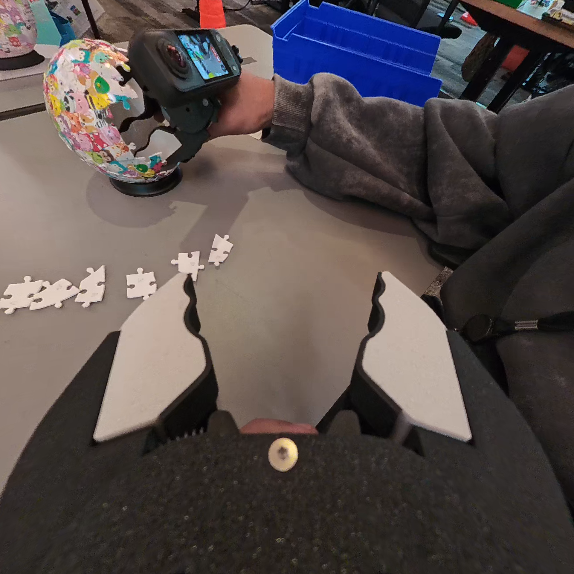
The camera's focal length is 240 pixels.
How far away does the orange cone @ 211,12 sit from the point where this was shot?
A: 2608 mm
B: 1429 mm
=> B
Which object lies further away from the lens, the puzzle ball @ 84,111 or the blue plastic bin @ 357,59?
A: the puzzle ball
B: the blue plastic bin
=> B
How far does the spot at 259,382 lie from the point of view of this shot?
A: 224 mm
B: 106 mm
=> A
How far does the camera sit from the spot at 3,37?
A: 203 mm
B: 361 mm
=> B
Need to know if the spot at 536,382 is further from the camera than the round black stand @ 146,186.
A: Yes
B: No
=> B
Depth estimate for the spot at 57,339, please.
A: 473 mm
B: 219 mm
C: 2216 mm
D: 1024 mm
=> B
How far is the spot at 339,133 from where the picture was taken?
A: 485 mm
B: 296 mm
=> B
